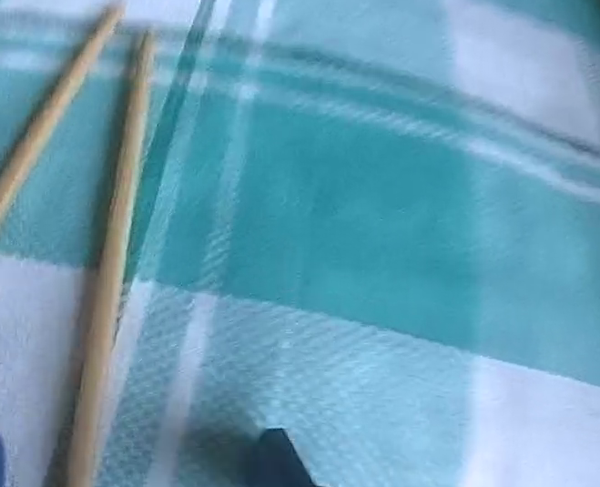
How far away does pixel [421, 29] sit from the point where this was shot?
about 21.9 cm

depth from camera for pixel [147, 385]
about 12.7 cm

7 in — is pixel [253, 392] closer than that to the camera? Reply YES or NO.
YES

